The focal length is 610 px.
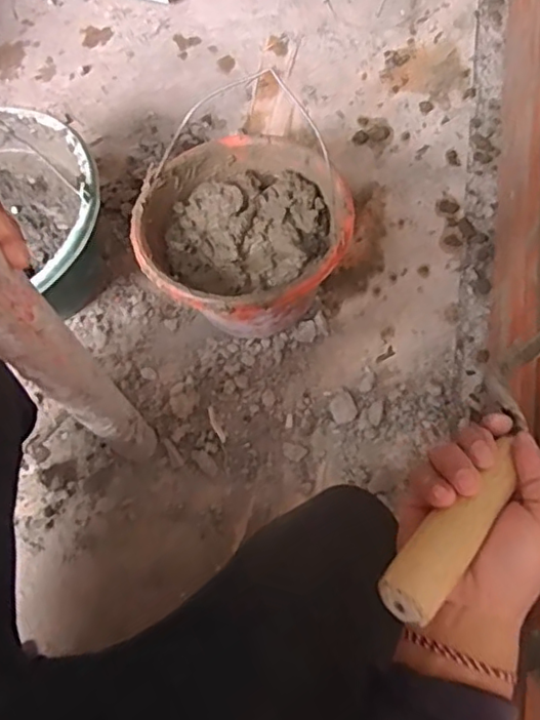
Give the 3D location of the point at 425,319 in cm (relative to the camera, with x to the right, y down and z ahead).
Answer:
(20.8, -5.5, 80.0)

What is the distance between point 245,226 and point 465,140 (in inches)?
16.48

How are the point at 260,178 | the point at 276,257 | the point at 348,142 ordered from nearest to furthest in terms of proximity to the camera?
the point at 276,257
the point at 260,178
the point at 348,142

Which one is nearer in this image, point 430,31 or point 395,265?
point 395,265

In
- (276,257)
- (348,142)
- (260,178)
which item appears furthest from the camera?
(348,142)

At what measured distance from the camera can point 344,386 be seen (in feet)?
2.552

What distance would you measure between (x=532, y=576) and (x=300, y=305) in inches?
17.76

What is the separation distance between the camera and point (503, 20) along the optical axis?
3.249 feet

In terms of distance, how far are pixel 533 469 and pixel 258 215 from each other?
46.4 cm

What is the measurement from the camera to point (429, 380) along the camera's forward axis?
30.15 inches

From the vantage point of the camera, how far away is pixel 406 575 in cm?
32.2

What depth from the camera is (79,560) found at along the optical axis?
0.732 m

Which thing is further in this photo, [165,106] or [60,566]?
[165,106]

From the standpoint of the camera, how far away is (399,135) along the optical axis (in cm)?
90.6

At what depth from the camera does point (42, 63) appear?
100.5 cm

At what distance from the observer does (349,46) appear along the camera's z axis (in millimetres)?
981

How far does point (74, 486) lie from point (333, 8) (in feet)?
2.881

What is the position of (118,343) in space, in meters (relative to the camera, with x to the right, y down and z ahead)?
(-0.199, -0.025, 0.816)

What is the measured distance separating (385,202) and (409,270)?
115 mm

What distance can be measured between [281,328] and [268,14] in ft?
1.997

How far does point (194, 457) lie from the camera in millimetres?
756

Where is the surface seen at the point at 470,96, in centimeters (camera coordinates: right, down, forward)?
(32.3, -42.2, 92.4)

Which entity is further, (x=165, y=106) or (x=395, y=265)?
(x=165, y=106)
